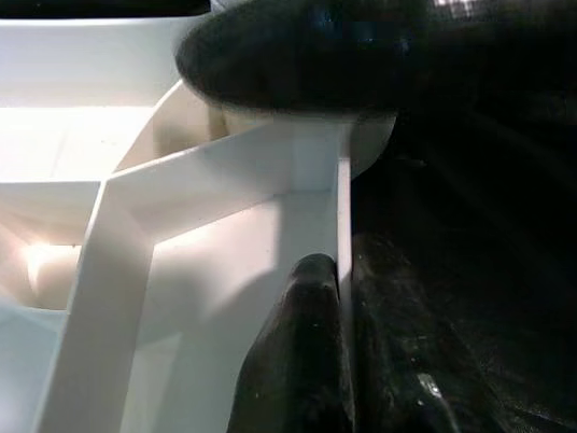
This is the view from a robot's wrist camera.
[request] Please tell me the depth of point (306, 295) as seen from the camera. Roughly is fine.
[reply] 0.07 meters
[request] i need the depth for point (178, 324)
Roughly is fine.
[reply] 0.13 meters
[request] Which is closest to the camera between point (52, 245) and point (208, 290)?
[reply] point (208, 290)
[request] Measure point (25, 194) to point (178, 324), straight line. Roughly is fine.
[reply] 0.07 meters
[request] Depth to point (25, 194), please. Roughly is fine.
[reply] 0.14 meters
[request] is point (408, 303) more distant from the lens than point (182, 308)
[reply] nope
